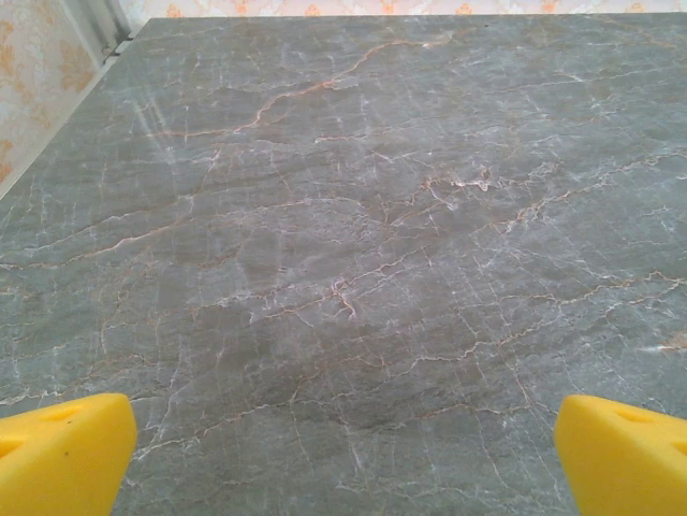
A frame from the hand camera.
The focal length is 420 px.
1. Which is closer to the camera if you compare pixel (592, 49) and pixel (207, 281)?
Pixel (207, 281) is closest.
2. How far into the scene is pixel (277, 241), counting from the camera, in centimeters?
Pixel (277, 241) sits about 23.1 centimetres away.
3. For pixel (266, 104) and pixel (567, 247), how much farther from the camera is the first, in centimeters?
Just about 9.4 centimetres.
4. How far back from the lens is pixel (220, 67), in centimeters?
Pixel (220, 67) sits about 34.7 centimetres away.
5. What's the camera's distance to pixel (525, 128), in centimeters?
27.5 centimetres or so.
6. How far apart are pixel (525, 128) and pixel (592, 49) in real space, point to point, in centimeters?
Roughly 11.9 centimetres.
